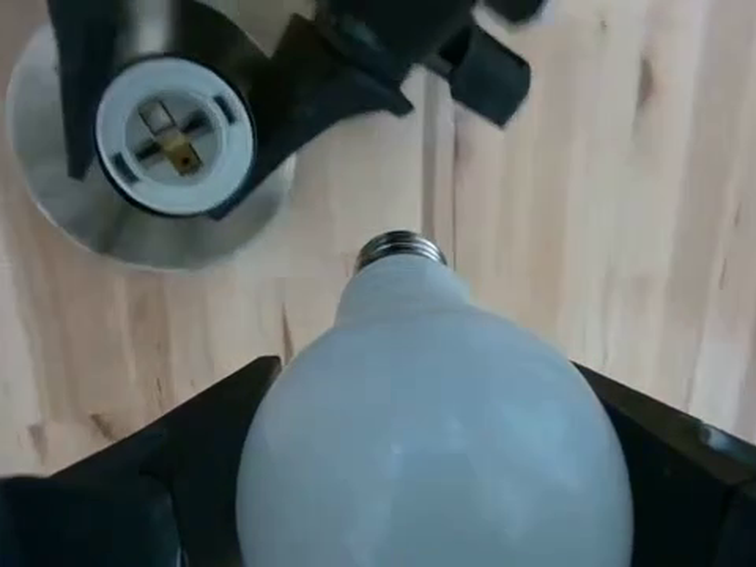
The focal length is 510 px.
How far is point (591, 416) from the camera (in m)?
0.072
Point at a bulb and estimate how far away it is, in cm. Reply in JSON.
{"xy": [433, 459], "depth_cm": 6.4}
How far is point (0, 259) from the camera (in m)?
0.183
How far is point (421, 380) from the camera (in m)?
0.068
